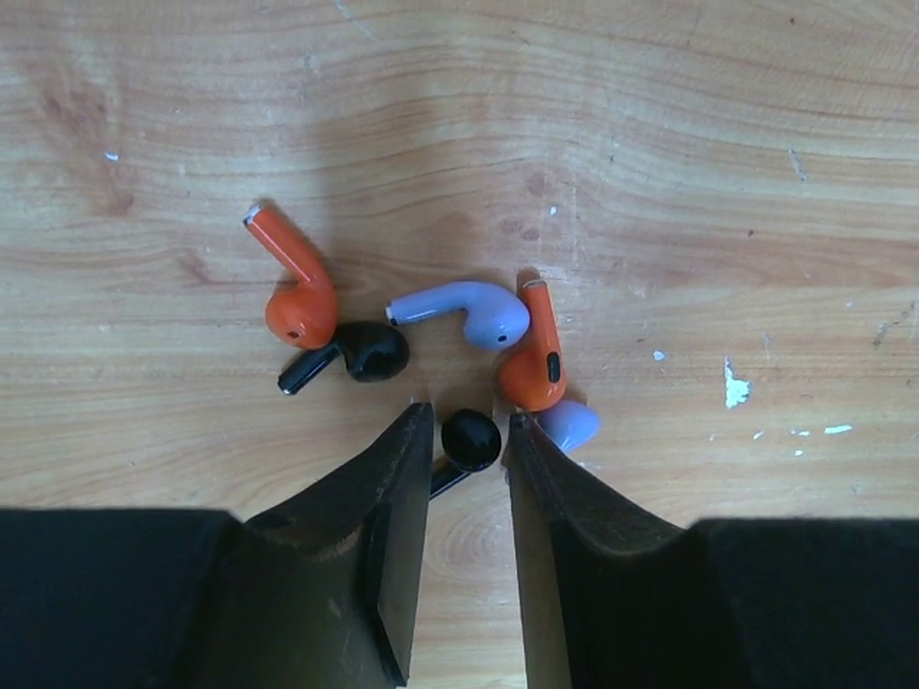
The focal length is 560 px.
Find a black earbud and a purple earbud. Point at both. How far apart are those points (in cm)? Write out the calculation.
Black earbud: pixel (362, 353), depth ≈ 12.8 cm
Purple earbud: pixel (493, 310), depth ≈ 12.7 cm
Difference across the image ≈ 3.1 cm
Depth difference = 12.8 - 12.7 = 0.1 cm
Straight-line distance = √(difference across the image² + depth difference²) = √(3.1² + 0.1²) = 3.1 cm
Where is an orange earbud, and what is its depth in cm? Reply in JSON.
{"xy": [296, 292], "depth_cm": 12.2}
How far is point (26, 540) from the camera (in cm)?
3.3
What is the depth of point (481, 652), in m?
0.206
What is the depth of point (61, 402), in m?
0.136
